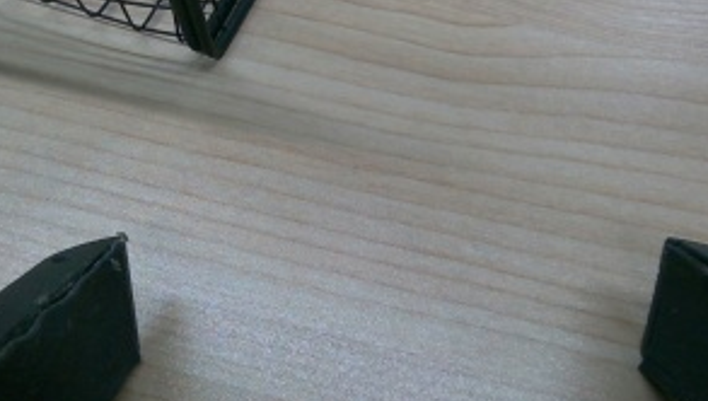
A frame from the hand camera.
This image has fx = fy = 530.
(1) Order point (47,368) and point (443,339) by distance to the camera: which is closest?
Solution: point (47,368)
(2) Say how far point (443,339) is from point (47,368). Measure in millimetres. No need to be exact.
Solution: 64 millimeters
(3) Is it point (201,397) or point (687,119) that's farther from the camera?
Solution: point (687,119)
(4) How far is point (573,274) from where the picture was taken? Measure in millimetres. No need to be exact.
Solution: 103 millimeters
(5) What is the direct line distance between point (561,158) and point (201,397)? Measure in millimetres. No need to be exact.
Solution: 88 millimeters
(6) What is the depth value of point (561,158)? Measure in millimetres. No need to be exact.
Solution: 116 millimeters
(7) How far does point (569,119) lie from the point of view of this shot? Measure in millimetres. No need to be exact.
Solution: 121 millimeters
(8) Give the 3D distance separating point (569,119) and point (687,119). Measure in millimetres. No need to be exact.
Solution: 27 millimeters
